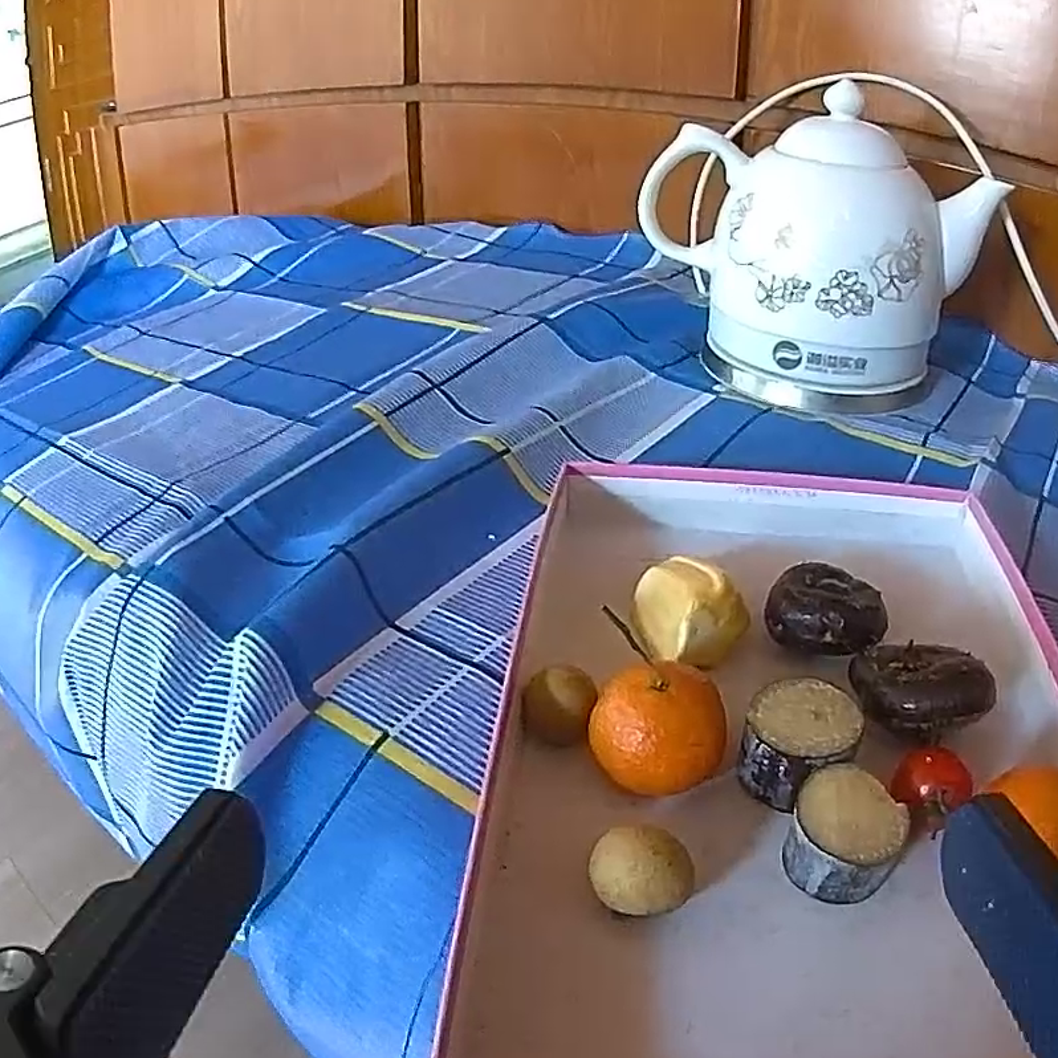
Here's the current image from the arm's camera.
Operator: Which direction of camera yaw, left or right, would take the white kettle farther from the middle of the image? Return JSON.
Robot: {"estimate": "left"}
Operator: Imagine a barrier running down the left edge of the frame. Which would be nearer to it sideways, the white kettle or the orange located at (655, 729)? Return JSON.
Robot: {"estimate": "the orange"}
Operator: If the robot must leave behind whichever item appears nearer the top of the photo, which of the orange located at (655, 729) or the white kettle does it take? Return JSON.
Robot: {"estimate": "the orange"}
